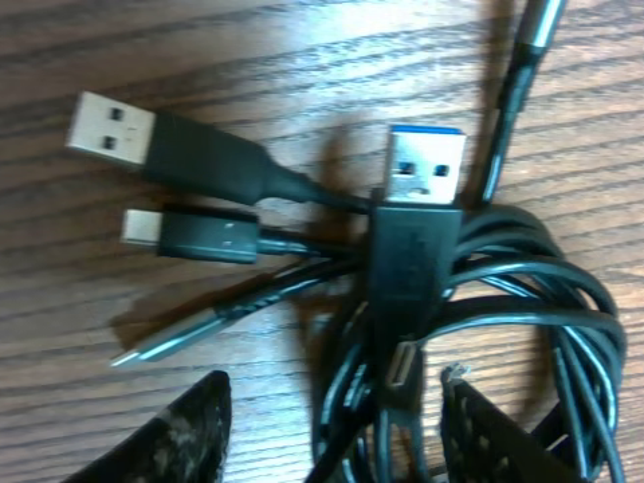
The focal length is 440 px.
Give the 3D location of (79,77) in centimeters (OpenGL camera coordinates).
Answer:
(-4.9, 3.4, -9.1)

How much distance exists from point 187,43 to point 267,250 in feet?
0.160

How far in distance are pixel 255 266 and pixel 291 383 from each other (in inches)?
1.55

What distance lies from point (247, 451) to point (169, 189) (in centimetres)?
8.4

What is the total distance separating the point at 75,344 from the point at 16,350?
0.043 ft

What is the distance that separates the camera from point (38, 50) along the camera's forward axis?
0.289 feet

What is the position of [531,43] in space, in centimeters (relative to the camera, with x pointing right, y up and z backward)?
(5.1, 4.8, -10.3)

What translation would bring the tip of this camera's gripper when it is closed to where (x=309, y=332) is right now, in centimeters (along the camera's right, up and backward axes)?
(-0.7, 0.8, -2.9)

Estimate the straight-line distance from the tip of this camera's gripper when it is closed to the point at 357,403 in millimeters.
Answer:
25

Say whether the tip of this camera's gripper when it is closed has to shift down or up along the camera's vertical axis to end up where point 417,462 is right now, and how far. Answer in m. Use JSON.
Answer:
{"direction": "down", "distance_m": 0.039}

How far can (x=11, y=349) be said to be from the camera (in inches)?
4.27

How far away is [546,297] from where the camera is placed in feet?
0.418

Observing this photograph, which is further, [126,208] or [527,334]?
[527,334]

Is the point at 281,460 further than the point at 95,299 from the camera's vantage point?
Yes

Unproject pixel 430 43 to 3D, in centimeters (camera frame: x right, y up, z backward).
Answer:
(2.6, 4.7, -10.2)

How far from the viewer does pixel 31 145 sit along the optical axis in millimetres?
94

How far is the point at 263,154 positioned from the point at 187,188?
0.018m

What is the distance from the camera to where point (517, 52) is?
105 mm

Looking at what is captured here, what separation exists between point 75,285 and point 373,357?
0.075 meters

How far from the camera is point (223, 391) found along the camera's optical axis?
0.288ft

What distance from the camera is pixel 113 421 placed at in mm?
121

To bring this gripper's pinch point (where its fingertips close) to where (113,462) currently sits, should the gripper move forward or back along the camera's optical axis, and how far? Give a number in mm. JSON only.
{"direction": "back", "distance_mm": 36}

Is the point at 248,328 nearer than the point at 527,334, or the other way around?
the point at 248,328

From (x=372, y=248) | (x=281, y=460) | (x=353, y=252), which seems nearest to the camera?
(x=372, y=248)

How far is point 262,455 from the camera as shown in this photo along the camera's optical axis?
0.447 feet

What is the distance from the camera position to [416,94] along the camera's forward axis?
0.106 meters

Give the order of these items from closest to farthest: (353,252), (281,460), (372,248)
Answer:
(372,248)
(353,252)
(281,460)
